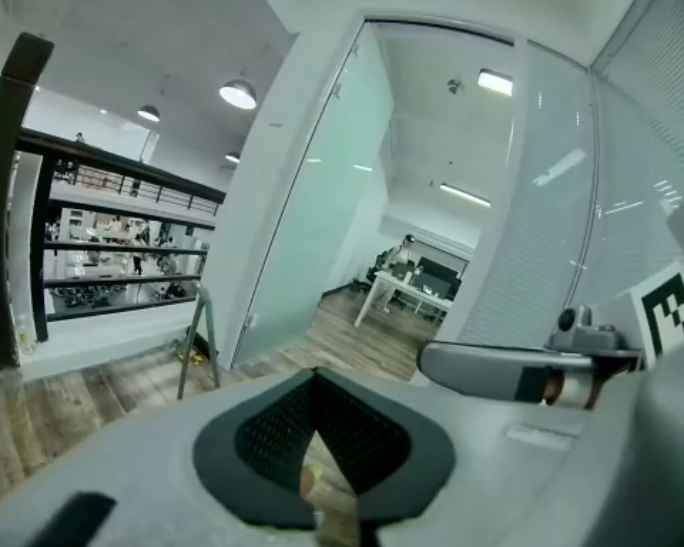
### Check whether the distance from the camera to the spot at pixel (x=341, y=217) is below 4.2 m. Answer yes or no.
yes

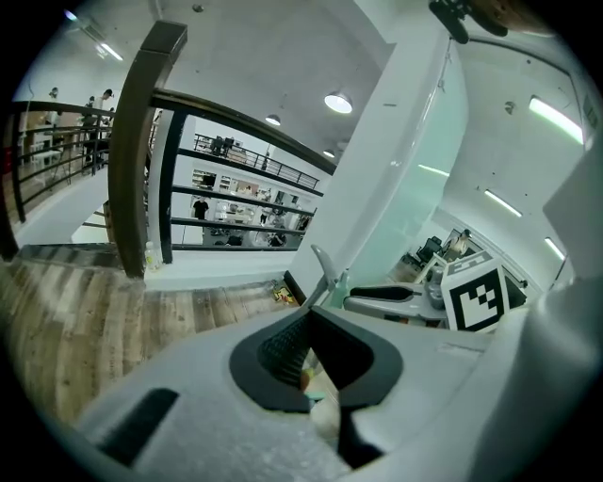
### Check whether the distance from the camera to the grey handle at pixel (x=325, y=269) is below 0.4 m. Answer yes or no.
yes

